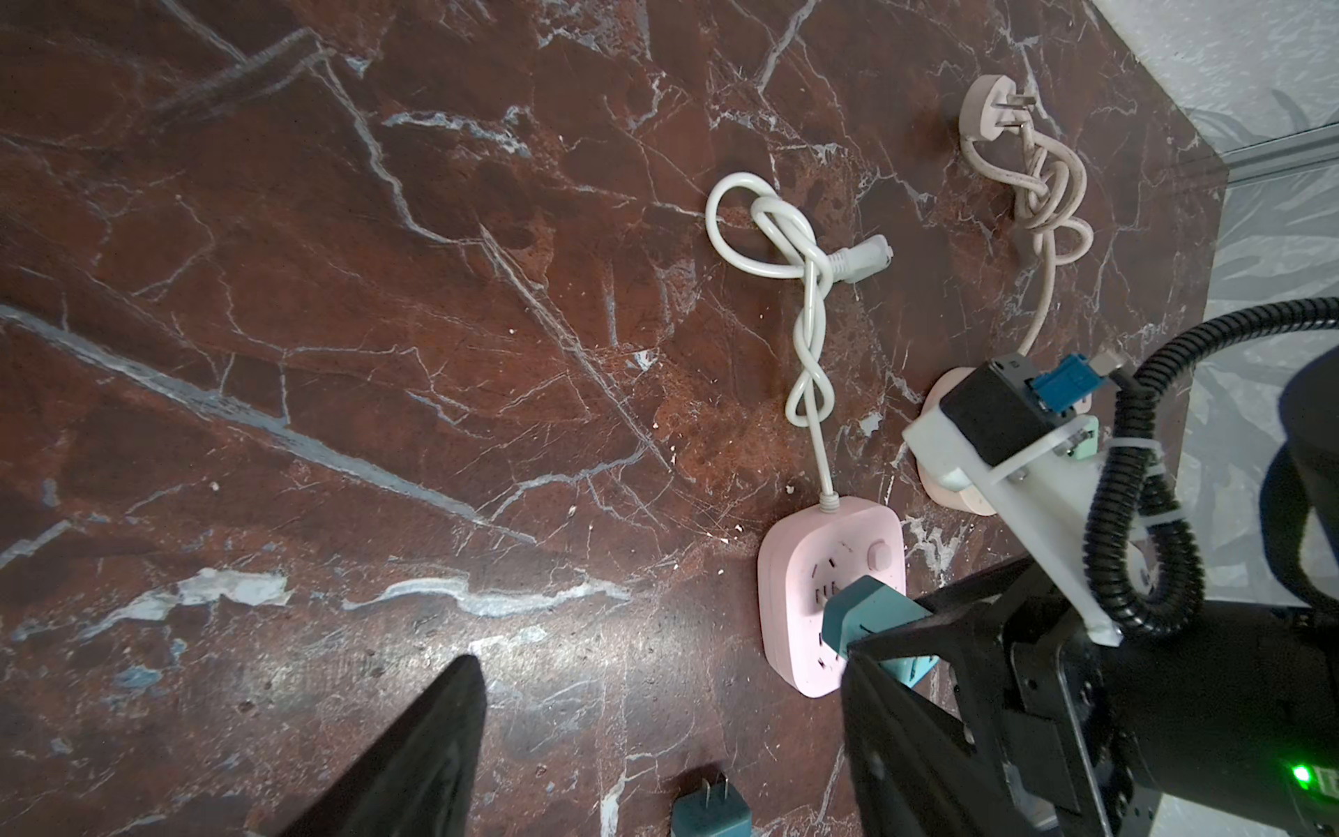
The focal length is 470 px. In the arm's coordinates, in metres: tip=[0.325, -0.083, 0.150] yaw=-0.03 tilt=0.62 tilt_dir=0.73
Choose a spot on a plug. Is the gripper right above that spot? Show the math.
Plug: pixel (862, 259)
Where the gripper would land: (522, 518)
Error right in the picture ≈ 0.195 m
Error up in the picture ≈ 0.128 m
Picture right, in the arm's axes = (cos(yaw), sin(yaw)) = (cos(-0.03), sin(-0.03)) = (1.000, -0.030)
Picture up, in the arm's axes = (-sin(yaw), cos(yaw)) = (0.030, 1.000)
Move = error right * picture right + error up * picture up = 0.195 * (1.000, -0.030) + 0.128 * (0.030, 1.000) = (0.199, 0.122) m
Goal = tip + move = (0.325, -0.083) + (0.199, 0.122) = (0.524, 0.039) m
Distance to move = sqrt(0.199^2 + 0.122^2) = 0.233 m
Lined up (within 0.02 m)? 0.233 >= 0.02, so no
